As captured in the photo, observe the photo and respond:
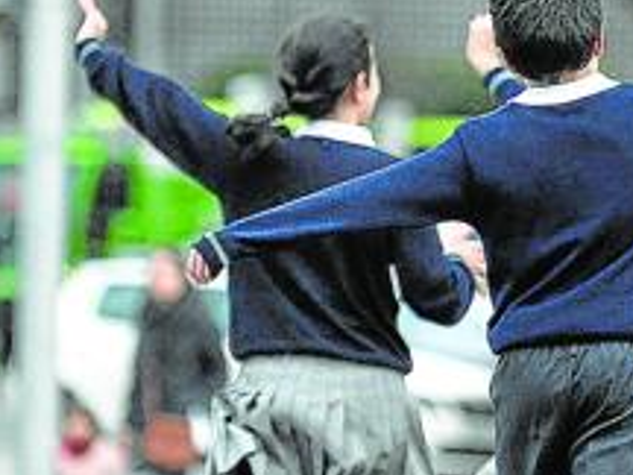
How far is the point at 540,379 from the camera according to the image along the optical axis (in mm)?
8032

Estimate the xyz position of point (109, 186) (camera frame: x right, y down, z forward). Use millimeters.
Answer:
(-2516, -623, 50156)

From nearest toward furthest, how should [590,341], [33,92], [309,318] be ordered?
[590,341]
[309,318]
[33,92]

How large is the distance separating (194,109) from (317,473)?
894 millimetres

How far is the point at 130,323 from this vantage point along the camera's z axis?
27.4 m

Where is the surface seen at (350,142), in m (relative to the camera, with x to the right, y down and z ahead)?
(0.08, -0.22, 9.47)

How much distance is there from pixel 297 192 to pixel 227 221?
18cm

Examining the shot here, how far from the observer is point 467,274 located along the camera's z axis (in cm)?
935

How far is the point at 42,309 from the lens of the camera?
18694 millimetres

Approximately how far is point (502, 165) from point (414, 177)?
0.58 ft

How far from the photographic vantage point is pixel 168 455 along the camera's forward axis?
20.2 metres

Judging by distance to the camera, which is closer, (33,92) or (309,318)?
(309,318)

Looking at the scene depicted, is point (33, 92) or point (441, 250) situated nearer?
point (441, 250)

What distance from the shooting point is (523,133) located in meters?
8.05

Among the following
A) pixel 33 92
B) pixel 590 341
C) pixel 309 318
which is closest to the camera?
pixel 590 341

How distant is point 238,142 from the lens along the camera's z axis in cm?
949

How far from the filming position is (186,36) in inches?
2377

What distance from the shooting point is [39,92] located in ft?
61.2

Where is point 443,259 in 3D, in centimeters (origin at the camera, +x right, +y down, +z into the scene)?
(29, 5, 930)

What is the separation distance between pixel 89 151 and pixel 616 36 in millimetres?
9273

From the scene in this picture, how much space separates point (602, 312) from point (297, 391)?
5.07ft

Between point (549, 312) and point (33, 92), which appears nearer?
point (549, 312)

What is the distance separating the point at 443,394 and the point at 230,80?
36.3 meters
